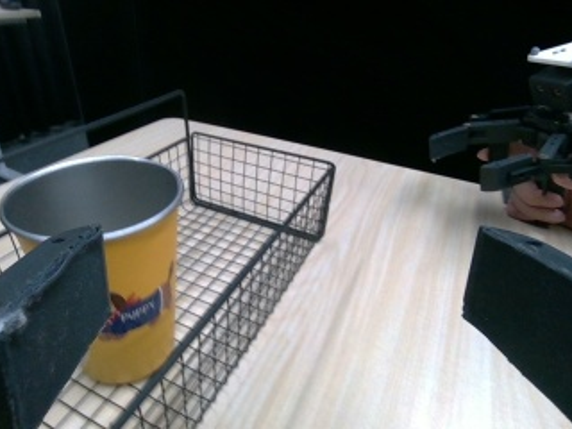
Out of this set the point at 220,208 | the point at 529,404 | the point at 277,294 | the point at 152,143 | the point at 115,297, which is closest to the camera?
the point at 115,297

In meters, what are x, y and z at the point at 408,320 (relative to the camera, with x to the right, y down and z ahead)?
(0.088, 0.077, 0.291)

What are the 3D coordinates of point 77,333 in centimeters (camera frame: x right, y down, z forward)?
(-4.0, 2.3, 7.2)

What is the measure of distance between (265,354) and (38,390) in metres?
0.205

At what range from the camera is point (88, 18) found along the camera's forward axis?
121.7cm

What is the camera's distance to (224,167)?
19.32 inches

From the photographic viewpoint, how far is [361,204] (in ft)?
1.423

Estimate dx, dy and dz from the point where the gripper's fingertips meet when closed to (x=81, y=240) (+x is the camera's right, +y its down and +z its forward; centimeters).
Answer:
(-4.1, -0.2, -3.8)

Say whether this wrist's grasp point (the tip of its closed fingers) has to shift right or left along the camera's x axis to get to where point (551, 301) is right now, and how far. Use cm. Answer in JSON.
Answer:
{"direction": "right", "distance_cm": 4.9}

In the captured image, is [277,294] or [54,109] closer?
[277,294]

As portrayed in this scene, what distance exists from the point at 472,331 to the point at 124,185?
10.15 inches

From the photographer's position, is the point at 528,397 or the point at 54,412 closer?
the point at 54,412

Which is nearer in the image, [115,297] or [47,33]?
[115,297]

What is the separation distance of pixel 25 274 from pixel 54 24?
2.705 m

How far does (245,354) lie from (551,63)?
0.351 meters

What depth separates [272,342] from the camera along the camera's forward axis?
0.862ft

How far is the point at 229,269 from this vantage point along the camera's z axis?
32.1 centimetres

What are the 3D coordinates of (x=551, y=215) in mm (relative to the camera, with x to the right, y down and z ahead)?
(259, 1, 401)

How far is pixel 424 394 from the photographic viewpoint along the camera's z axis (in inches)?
9.47

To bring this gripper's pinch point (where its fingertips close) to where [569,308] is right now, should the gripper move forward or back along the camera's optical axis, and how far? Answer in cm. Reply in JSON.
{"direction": "back", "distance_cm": 4.3}

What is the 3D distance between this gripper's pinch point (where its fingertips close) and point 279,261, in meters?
0.221

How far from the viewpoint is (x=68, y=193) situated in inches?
8.26

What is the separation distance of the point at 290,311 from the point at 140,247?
0.149 m

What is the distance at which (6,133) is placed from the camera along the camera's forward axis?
6.859 ft

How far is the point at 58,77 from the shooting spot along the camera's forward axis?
226.1cm

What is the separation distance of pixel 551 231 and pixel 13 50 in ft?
8.320

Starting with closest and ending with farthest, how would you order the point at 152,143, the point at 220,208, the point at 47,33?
the point at 220,208
the point at 152,143
the point at 47,33
